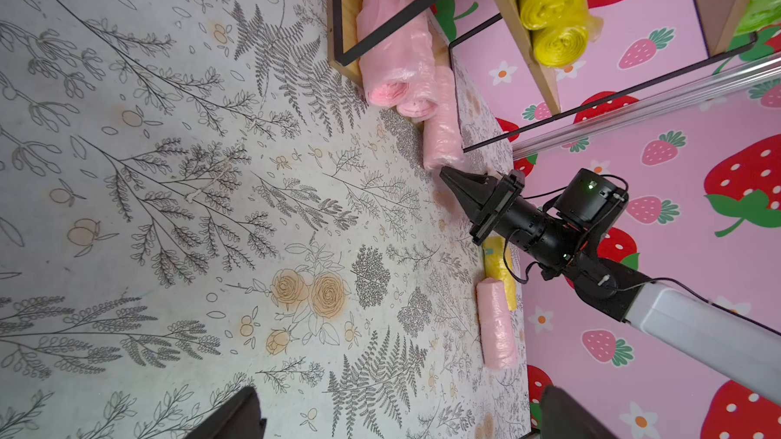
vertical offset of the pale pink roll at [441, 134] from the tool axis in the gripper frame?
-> up 0.7 in
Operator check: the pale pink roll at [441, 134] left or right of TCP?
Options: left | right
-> right
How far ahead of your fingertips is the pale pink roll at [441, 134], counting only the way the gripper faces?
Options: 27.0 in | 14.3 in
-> 14.3 in
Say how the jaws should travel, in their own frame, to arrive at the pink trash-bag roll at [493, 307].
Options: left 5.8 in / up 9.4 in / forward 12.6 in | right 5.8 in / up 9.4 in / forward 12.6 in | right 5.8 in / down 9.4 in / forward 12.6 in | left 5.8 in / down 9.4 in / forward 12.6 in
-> right 5.8 in / down 9.4 in / forward 12.6 in
